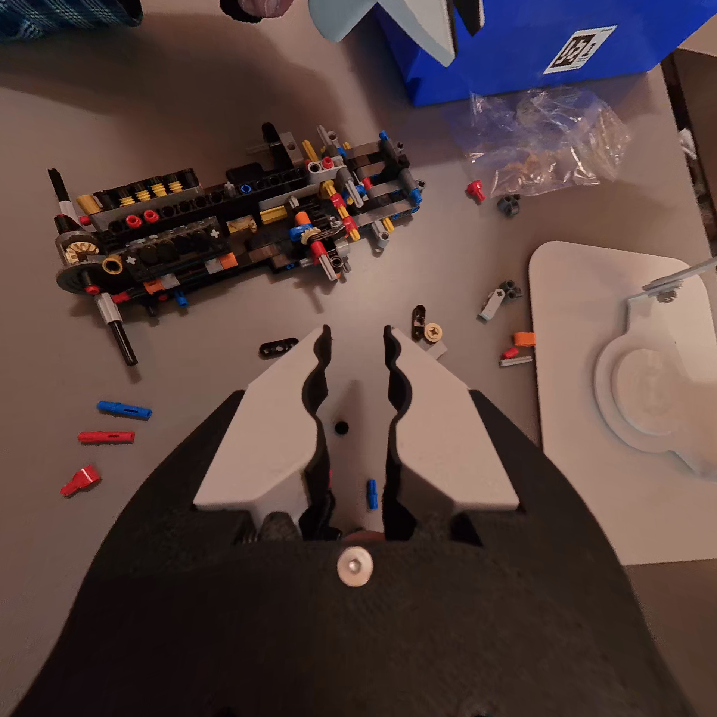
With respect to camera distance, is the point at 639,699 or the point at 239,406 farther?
the point at 239,406

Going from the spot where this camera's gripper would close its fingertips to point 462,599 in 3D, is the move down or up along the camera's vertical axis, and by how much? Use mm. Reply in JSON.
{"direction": "down", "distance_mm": 52}

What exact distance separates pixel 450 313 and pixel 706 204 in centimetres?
29.6

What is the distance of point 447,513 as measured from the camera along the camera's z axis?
0.208 ft

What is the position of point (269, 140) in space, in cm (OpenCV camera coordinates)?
(-5.6, -13.8, 19.0)

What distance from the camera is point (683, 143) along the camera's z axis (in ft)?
0.965

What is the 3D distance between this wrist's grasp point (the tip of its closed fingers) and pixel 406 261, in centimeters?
8.5

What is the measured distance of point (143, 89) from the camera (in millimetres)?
194

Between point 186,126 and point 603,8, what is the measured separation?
28.9 centimetres

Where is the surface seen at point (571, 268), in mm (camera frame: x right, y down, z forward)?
(164, -69, 232)

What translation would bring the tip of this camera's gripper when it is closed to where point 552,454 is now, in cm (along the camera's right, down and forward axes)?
(12.9, 7.9, 4.9)

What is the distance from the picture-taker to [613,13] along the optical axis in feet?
0.686

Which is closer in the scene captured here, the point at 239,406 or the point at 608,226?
the point at 239,406

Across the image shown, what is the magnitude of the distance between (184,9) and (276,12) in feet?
0.291

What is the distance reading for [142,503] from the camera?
6.2 cm

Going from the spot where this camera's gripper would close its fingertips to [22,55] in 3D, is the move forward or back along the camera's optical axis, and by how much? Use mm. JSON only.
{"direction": "forward", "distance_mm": 30}

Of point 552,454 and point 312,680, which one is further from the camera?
point 552,454

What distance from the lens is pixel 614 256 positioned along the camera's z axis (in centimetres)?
24.1

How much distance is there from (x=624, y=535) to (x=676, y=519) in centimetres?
4.6

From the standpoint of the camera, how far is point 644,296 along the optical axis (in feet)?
0.741

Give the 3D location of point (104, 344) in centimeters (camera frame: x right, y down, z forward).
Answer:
(-13.9, -0.7, 16.5)

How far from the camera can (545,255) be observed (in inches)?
9.01

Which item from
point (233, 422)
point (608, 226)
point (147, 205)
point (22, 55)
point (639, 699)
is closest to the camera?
point (639, 699)

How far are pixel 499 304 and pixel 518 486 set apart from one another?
169mm

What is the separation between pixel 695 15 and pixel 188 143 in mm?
400

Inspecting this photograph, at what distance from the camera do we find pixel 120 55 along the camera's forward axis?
195mm

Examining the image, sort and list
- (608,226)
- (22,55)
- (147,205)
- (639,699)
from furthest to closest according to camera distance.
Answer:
(608,226)
(22,55)
(147,205)
(639,699)
